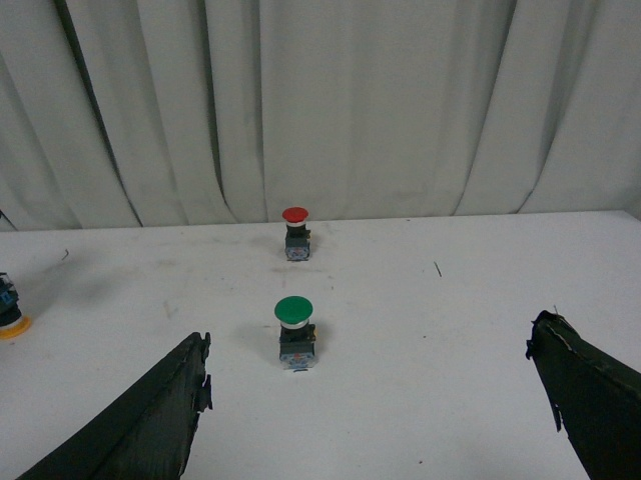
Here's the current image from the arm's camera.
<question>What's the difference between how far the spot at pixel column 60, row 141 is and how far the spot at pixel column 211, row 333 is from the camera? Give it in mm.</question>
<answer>About 124 millimeters</answer>
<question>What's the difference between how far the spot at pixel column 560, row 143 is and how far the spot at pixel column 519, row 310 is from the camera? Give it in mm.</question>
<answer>About 127 millimeters</answer>
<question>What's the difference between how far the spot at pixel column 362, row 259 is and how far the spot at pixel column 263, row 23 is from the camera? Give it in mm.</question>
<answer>About 91 millimeters</answer>
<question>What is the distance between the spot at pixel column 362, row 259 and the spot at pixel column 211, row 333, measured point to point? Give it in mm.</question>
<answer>About 247 millimeters</answer>
